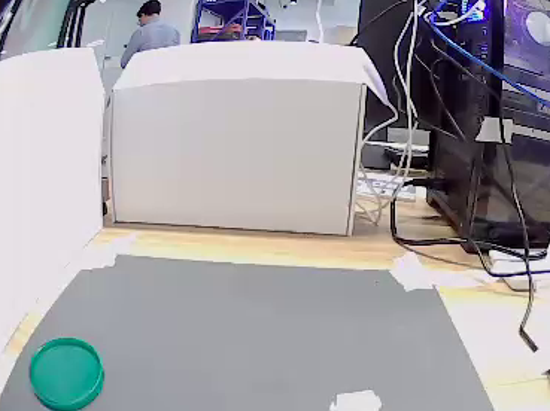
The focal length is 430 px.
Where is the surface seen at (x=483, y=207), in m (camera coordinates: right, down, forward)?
(0.250, 0.000, 0.466)

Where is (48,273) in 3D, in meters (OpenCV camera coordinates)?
(-0.272, 0.067, 0.382)

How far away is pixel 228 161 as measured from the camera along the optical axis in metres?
0.513

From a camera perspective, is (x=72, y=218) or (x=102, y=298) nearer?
(x=102, y=298)

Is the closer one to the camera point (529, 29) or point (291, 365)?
point (291, 365)

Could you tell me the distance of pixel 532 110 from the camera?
417mm

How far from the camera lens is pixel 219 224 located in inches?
21.35

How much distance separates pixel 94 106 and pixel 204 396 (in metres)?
0.398

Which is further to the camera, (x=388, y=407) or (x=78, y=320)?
(x=78, y=320)

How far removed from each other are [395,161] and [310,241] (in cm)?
46.5

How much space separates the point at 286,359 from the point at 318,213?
10.05 inches

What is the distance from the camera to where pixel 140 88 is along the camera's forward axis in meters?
0.488

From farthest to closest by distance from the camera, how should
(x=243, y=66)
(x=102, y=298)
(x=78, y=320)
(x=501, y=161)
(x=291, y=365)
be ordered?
(x=243, y=66), (x=501, y=161), (x=102, y=298), (x=78, y=320), (x=291, y=365)

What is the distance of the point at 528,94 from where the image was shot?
0.407m

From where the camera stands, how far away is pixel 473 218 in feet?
1.551

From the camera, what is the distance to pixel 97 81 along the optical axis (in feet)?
1.542

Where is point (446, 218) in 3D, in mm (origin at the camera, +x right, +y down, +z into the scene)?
(247, 17, 582)

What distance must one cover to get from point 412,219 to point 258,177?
0.236 metres

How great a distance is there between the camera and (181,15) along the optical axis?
3834 millimetres

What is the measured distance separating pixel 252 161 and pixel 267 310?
20.8 centimetres

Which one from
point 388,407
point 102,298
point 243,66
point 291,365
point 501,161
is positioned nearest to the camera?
point 388,407

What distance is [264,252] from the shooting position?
480mm

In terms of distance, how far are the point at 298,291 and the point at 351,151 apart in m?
0.188
